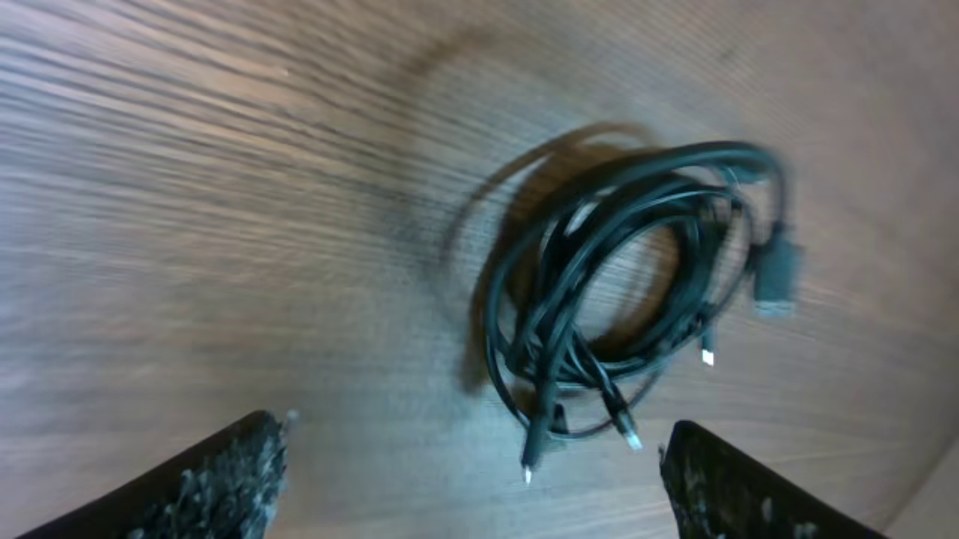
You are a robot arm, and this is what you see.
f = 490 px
the plug near (781, 253) width estimate = 15 mm
